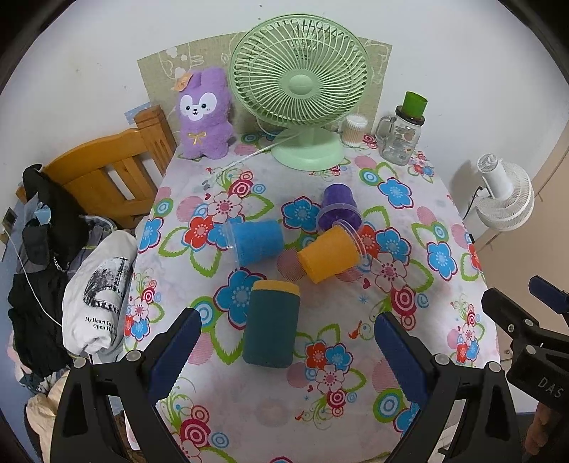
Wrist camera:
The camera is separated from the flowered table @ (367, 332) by 11.6 inches.
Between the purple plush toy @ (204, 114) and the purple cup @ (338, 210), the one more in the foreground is the purple cup.
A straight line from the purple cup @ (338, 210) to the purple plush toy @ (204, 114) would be 13.9 inches long.
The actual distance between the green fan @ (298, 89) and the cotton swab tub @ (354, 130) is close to 10.3 inches.
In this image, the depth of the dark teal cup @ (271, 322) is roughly 10.1 inches.
